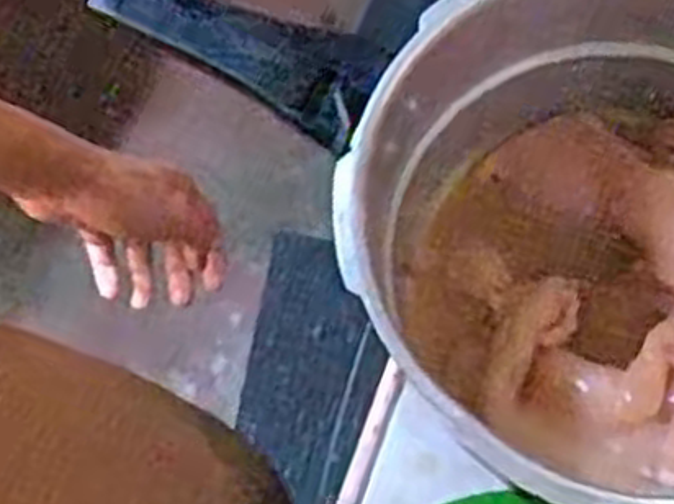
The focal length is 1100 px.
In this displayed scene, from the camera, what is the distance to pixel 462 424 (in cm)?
38.0

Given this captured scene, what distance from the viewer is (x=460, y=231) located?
52.8cm

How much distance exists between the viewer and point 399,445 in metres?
0.512

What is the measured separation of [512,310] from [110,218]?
0.262 m

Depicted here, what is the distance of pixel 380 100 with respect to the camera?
42.7cm

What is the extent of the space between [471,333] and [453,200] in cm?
6.6

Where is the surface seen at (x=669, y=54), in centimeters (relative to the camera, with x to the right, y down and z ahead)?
(14.7, -8.7, 46.9)

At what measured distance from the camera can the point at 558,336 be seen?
1.619ft

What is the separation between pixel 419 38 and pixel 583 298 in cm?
15.4

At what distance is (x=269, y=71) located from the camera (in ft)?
1.454

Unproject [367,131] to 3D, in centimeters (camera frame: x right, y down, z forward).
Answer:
(1.2, -4.7, 42.6)

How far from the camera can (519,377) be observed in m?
0.485

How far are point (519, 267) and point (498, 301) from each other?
0.019 meters

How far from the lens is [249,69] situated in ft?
1.456

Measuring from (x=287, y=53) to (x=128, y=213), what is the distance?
23.9 cm

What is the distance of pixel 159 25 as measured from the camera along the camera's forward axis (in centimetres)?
44.6

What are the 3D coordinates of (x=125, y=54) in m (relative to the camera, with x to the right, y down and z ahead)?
(-0.319, -0.300, 1.694)
